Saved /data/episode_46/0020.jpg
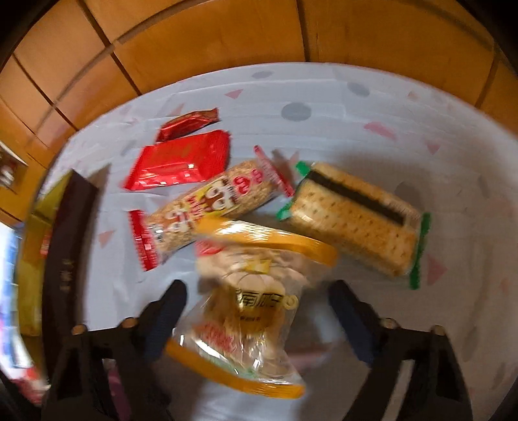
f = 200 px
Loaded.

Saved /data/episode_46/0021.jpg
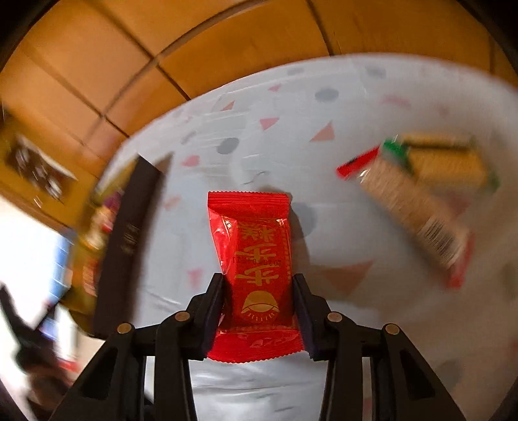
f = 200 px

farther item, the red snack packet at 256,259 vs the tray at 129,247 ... the tray
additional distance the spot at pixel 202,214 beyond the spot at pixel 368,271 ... 8.6 cm
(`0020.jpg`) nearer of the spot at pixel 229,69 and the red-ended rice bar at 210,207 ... the red-ended rice bar at 210,207
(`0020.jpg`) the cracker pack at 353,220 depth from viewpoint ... 11.0 cm
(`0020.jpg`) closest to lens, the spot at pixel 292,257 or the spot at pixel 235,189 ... the spot at pixel 292,257
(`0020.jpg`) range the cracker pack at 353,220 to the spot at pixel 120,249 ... 19.3 cm
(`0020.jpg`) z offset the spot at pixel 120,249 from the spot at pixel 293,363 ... 5.7 cm
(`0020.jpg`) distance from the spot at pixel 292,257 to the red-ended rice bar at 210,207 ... 5.7 cm
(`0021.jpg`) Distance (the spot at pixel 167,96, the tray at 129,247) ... 44.5 cm
